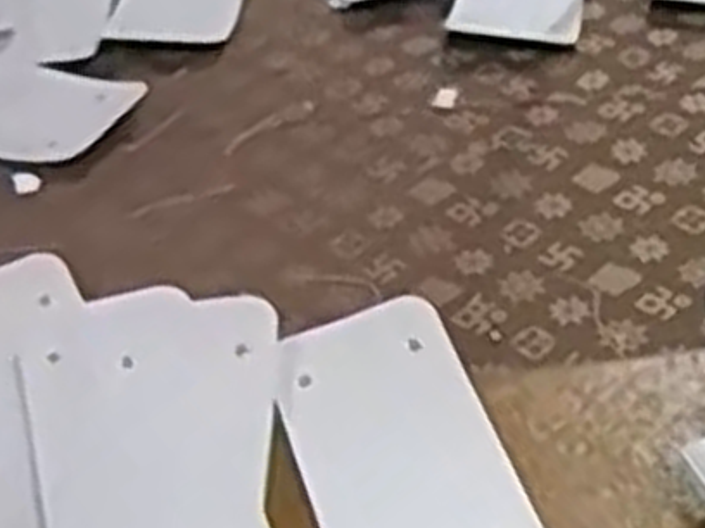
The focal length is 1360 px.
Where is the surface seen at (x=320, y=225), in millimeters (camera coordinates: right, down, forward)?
(-17, -21, 765)

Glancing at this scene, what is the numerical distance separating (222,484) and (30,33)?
0.461 meters

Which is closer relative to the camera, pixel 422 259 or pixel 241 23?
pixel 422 259

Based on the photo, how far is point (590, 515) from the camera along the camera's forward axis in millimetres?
559

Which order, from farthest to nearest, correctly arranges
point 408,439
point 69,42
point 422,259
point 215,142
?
point 69,42, point 215,142, point 422,259, point 408,439

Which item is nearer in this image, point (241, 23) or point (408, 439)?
point (408, 439)

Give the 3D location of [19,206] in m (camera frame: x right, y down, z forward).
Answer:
(-0.187, -0.031, 0.806)

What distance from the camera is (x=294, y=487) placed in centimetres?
58.7

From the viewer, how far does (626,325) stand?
2.179ft

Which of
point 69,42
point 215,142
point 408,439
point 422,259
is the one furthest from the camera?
point 69,42

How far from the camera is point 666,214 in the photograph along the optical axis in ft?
2.413

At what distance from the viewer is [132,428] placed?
623 mm

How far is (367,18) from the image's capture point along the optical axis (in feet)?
3.113

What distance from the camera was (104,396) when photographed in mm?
648

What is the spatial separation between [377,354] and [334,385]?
0.085 ft

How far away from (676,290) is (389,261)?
0.504 ft

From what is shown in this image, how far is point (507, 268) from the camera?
71.8 cm

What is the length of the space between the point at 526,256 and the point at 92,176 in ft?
0.873

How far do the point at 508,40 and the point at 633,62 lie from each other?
8.4cm

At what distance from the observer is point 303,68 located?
90.7 centimetres

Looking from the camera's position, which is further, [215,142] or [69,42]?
[69,42]

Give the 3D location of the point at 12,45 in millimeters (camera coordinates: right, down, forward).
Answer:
(-218, -140, 935)

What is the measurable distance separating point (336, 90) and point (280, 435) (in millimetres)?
333
